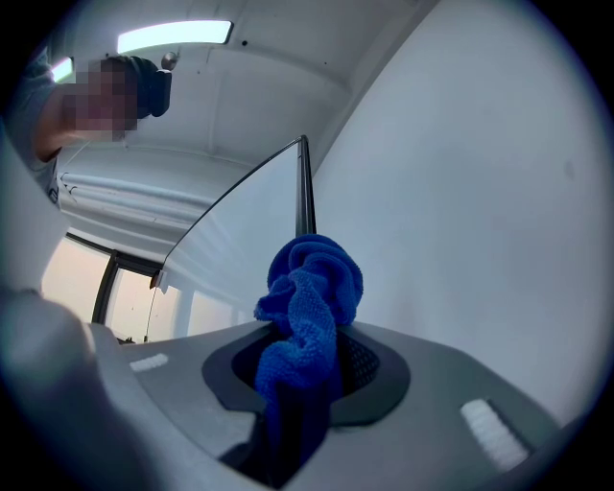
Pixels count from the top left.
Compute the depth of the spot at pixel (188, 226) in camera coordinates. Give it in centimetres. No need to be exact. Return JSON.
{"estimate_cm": 102}

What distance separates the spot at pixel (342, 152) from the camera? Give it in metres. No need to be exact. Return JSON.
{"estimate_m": 0.83}

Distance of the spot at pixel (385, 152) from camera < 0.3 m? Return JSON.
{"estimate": false}

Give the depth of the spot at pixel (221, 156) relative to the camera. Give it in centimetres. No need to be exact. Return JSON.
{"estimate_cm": 173}

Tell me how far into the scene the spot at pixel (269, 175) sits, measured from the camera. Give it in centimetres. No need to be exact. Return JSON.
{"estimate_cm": 30}

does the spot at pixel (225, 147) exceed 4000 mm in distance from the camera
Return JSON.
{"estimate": false}

